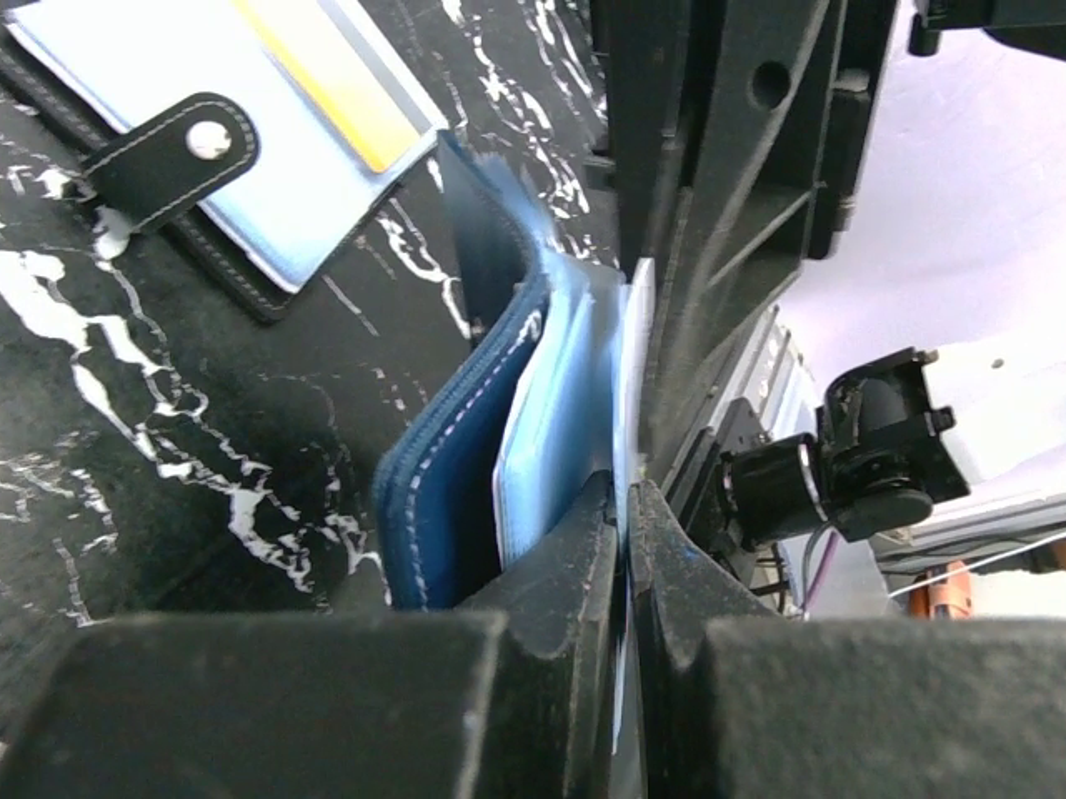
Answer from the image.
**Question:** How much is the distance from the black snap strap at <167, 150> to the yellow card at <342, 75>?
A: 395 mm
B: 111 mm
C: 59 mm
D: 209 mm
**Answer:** B

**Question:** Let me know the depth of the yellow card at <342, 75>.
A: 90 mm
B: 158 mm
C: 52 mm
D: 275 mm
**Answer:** D

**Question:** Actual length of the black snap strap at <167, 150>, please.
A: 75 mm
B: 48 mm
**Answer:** B

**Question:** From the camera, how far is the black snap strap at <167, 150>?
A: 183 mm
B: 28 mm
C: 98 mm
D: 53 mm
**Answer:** A

